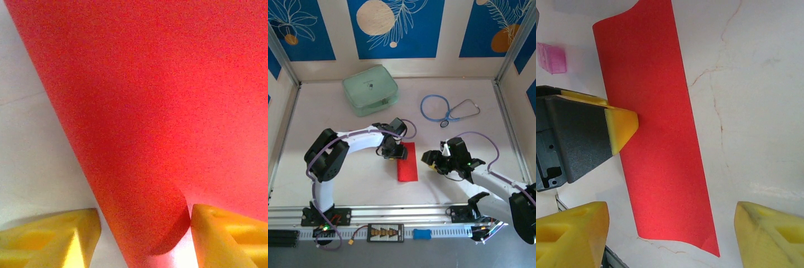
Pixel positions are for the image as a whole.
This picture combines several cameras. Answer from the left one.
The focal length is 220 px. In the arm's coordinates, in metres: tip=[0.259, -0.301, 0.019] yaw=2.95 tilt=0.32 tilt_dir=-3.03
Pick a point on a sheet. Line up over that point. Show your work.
Sheet: at (169, 112)
Spot straight below the gripper: (140, 215)
Gap right in the image ≈ 0.012 m
Gap up in the image ≈ 0.044 m
Image right, in the arm's axes = (cos(yaw), sin(yaw)) = (cos(2.95), sin(2.95)) = (-0.982, 0.190)
Image up, in the arm's axes = (-sin(yaw), cos(yaw)) = (-0.190, -0.982)
Move = gap right · image right + gap up · image up = 0.012 · (-0.982, 0.190) + 0.044 · (-0.190, -0.982) = (-0.020, -0.041) m
New position = tip + move = (0.259, -0.301) + (-0.020, -0.041) = (0.239, -0.342) m
Length of the move = √((-0.020)² + (-0.041)²) = 0.046 m
Lined up before moving (within 0.02 m)? 0.046 ≥ 0.02, so no
